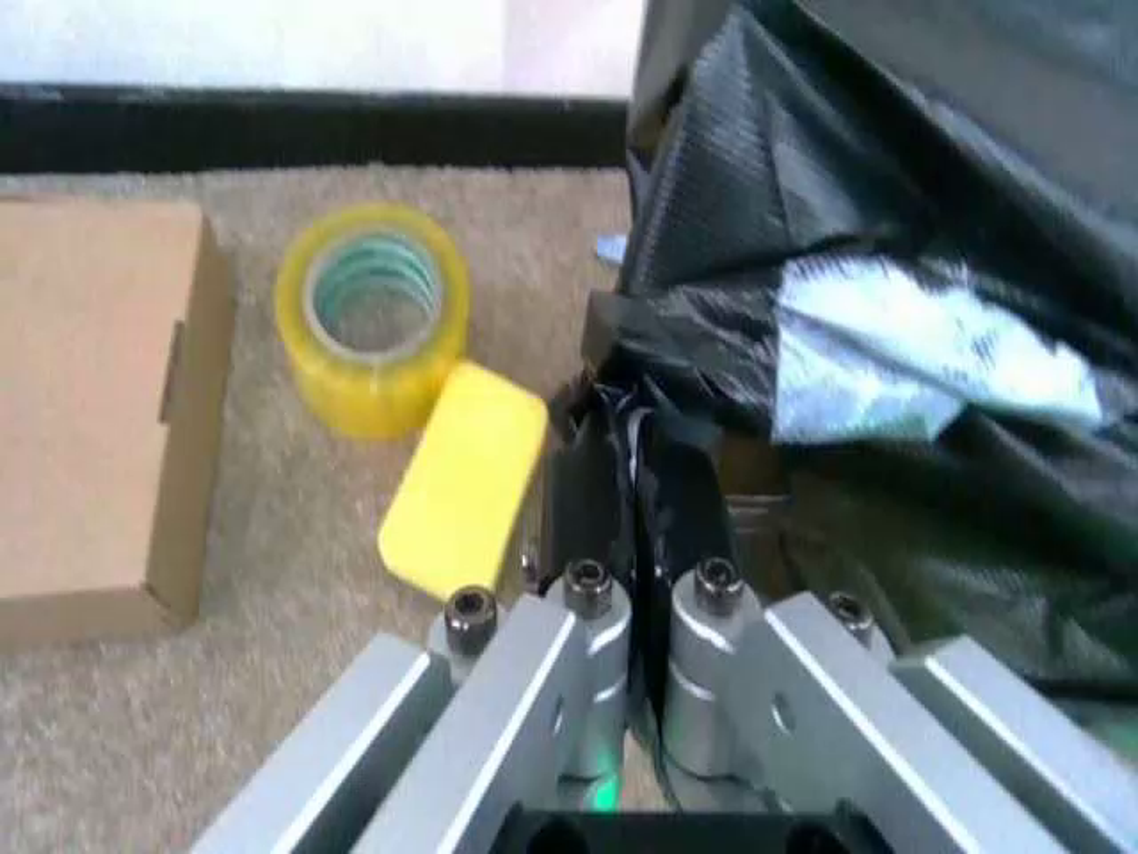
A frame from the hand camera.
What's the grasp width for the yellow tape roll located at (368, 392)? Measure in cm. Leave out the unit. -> 11.6
